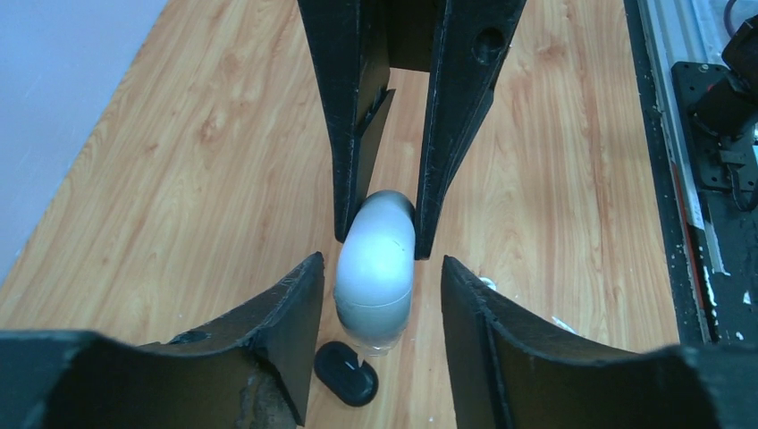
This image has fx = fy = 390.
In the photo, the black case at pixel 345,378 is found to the left of the gripper.
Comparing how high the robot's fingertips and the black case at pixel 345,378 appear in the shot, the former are higher.
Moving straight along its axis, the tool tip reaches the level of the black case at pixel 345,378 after 1.0 inches.
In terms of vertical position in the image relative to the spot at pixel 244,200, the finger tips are further down.
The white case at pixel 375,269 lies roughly 1.6 inches from the fingertips.
